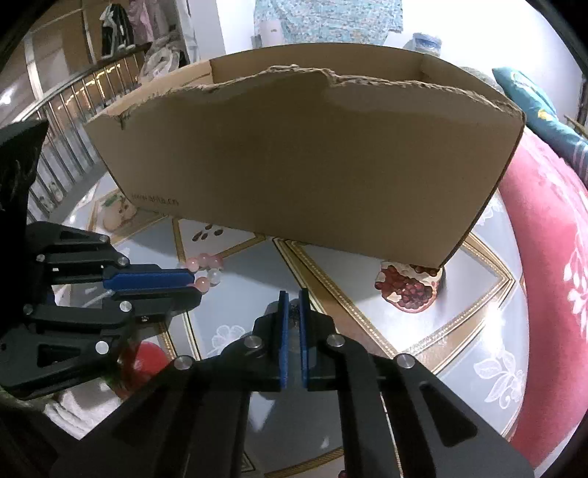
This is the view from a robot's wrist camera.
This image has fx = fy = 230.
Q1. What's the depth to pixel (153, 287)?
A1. 11.6 cm

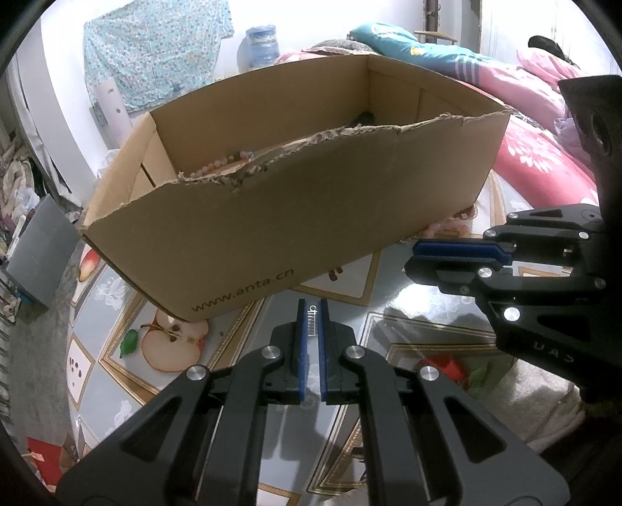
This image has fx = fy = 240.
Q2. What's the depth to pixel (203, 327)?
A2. 15.9 cm

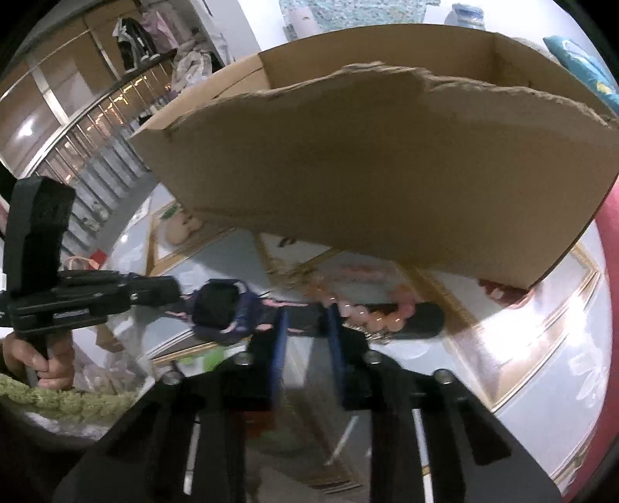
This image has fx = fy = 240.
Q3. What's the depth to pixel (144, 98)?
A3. 166.0 cm

